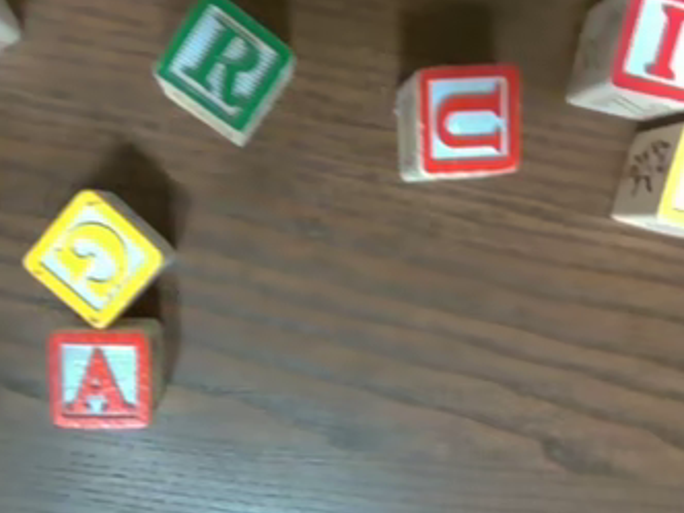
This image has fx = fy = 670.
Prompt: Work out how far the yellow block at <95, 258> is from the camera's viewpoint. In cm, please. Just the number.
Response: 19.5

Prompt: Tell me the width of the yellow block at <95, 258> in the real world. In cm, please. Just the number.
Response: 3.1

